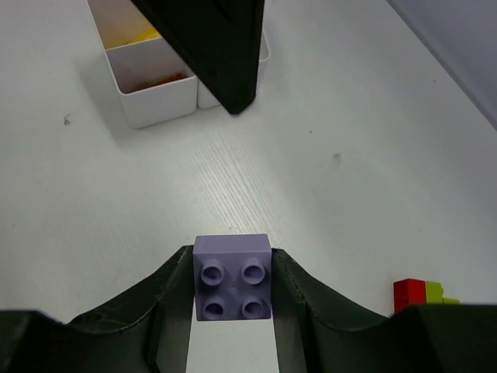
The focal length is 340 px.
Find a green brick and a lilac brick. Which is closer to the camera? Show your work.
Green brick: pixel (435, 291), depth ≈ 37.5 cm
Lilac brick: pixel (233, 276), depth ≈ 13.3 cm
Comparison: 13.3 < 37.5
Closer: lilac brick
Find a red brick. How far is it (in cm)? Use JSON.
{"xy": [408, 293], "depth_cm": 37.0}
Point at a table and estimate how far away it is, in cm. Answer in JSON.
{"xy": [348, 130], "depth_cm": 47.7}
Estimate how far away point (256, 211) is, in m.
0.418
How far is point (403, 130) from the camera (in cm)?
48.8
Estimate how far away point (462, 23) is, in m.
0.524
